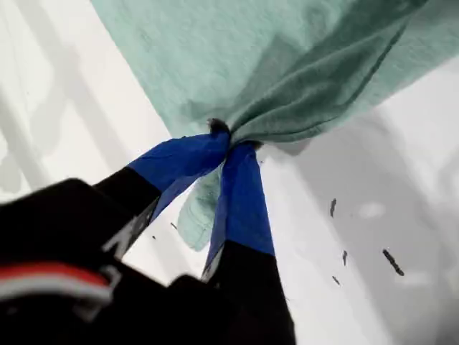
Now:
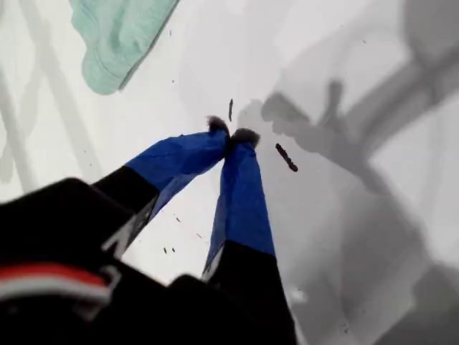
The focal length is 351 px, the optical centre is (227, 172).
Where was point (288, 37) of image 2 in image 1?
[433, 185]
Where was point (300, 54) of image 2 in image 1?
[444, 201]
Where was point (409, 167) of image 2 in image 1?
out of view
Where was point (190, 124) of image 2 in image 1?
[307, 217]
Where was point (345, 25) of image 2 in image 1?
out of view
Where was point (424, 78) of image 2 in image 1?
out of view
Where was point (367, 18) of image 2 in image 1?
out of view
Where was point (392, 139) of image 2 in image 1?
out of view
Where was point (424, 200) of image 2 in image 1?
out of view
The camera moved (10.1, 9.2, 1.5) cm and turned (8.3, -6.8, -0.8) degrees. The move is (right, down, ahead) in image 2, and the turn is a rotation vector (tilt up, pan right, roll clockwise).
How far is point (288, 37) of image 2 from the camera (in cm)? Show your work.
In image 1: (433, 185)
Lens distortion: small
With the camera's turn undone = (433, 185) rotated by (-8.3, 6.8, 0.8) degrees = (497, 243)
Shift in x = 497 − 288 = 209 px
Pixels from centre = 497 − 227 = 270 px
Depth = (focal length × move right − pixels from centre × move ahead) ÷ shift = (351 × 10.1 − 270 × 1.5) ÷ 209 = (3545.1 − 405) ÷ 209 = 3140.1 ÷ 209 = 15.0 cm
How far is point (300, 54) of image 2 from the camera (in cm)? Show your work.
In image 1: (444, 201)
Lens distortion: small
With the camera's turn undone = (444, 201) rotated by (-8.3, 6.8, 0.8) degrees = (512, 262)
Shift in x = 512 − 300 = 212 px
Pixels from centre = 512 − 227 = 285 px
Depth = (focal length × move right − pixels from centre × move ahead) ÷ shift = (351 × 10.1 − 285 × 1.5) ÷ 212 = (3545.1 − 427.5) ÷ 212 = 3117.6 ÷ 212 = 14.7 cm
